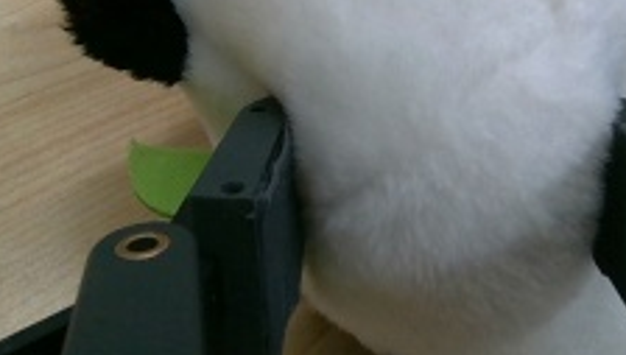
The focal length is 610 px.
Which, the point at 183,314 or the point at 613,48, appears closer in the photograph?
the point at 183,314

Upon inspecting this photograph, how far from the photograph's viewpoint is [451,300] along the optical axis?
10.4 centimetres

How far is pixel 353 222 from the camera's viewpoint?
0.099 meters

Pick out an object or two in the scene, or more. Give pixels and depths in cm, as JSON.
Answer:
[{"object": "green leaf", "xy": [166, 174], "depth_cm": 14.5}]

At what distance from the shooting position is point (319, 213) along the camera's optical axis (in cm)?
9.8

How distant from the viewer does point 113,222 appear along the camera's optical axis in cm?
15.3

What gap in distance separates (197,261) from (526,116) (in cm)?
5.4

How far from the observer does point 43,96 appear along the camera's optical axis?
0.166 metres

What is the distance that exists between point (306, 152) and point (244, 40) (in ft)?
0.080

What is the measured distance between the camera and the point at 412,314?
109 mm

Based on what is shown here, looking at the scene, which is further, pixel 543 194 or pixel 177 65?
pixel 177 65

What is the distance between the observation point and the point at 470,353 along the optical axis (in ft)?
0.366

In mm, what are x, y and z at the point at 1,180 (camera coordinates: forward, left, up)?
(152, 73, 0)

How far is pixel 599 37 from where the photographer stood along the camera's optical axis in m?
0.091

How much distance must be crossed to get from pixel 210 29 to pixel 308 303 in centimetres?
7.4

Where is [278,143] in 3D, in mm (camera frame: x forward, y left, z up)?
(87, 5, 5)

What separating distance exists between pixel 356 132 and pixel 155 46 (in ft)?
0.167

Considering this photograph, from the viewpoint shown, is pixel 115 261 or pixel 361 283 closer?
pixel 115 261
